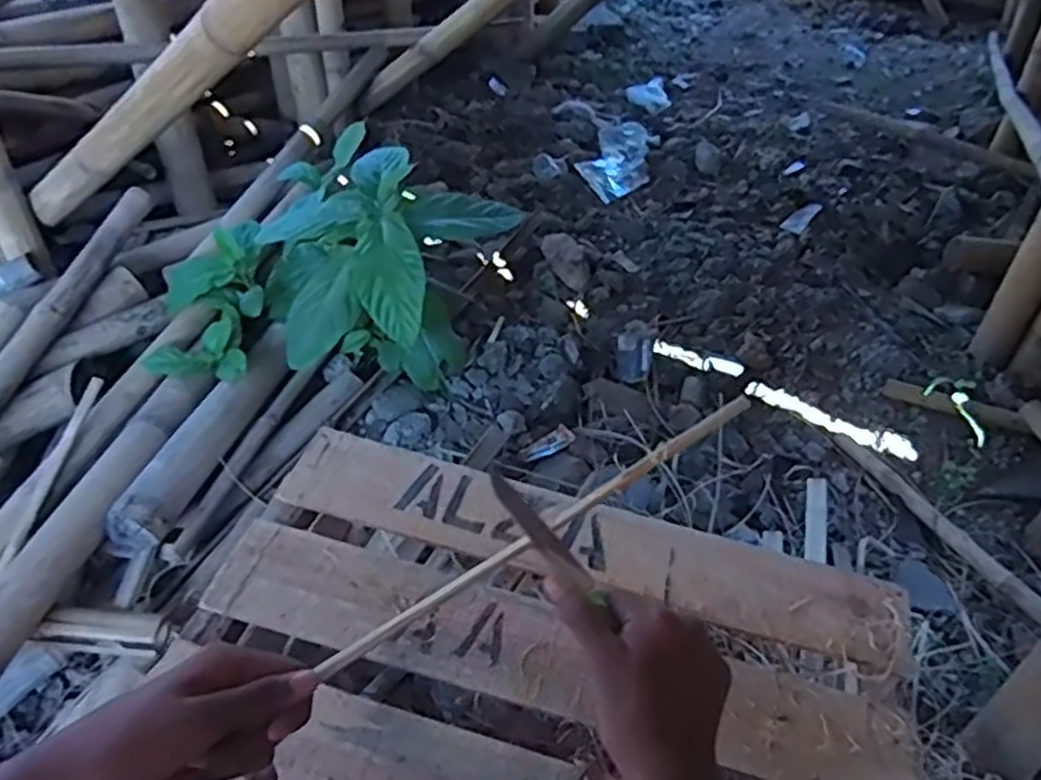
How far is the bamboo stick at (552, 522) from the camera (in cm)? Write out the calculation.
Endpoints: (318, 674), (748, 398)
True span ≈ 31.4 cm
Span in pixels = √((748 - 318)² + (674 - 398)²) = 511 px
Focal length ≈ 730 px
Depth = focal length · true span / span in pixels = 730 · 31.4 / 511 = 44.9 cm
